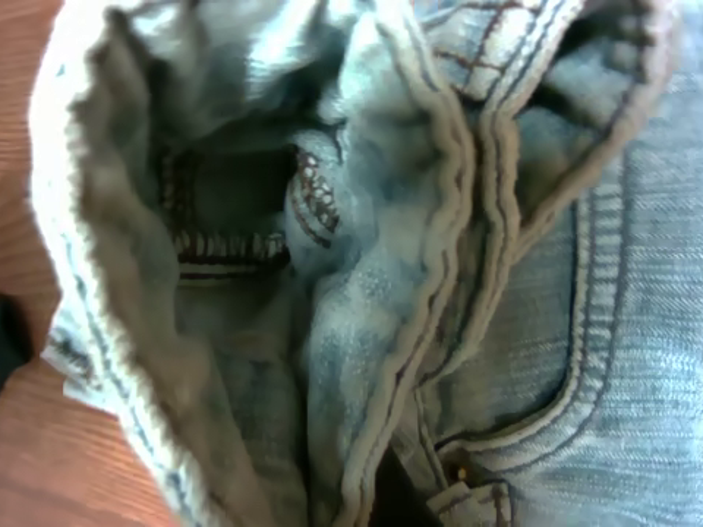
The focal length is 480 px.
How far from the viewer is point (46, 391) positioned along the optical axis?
270mm

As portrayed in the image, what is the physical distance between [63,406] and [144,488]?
7.0 cm

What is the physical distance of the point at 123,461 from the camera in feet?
0.833

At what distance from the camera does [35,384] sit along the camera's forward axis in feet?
0.894

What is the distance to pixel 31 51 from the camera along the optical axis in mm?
258

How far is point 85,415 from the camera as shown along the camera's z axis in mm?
261

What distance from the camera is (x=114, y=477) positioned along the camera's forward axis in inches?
10.10

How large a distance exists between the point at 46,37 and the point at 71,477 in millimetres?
255

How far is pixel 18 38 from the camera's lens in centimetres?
26.1

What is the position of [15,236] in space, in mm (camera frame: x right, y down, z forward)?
(-203, -16, 271)

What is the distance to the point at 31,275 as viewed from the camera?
10.56 inches

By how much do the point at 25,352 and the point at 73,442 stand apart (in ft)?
0.201

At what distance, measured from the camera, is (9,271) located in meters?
0.275

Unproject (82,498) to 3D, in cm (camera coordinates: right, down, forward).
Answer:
(-15.7, 13.8, 26.6)

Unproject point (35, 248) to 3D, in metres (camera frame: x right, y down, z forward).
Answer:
(-0.187, -0.009, 0.266)
